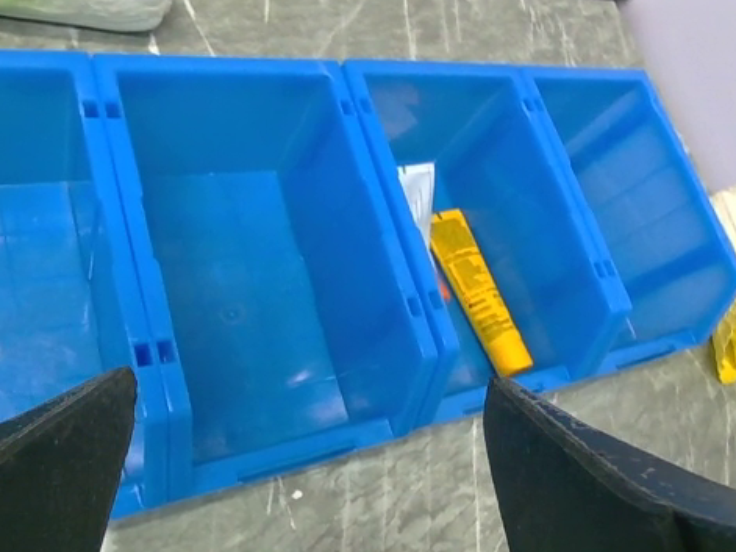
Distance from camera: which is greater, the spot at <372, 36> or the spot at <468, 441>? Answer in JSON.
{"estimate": "spot at <372, 36>"}
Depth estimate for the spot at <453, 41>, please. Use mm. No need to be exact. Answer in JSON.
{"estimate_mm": 645}
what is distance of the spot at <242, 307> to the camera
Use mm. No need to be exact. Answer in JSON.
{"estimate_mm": 426}
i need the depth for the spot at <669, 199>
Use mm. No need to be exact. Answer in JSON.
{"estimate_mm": 543}
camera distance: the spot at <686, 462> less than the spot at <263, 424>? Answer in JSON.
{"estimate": false}
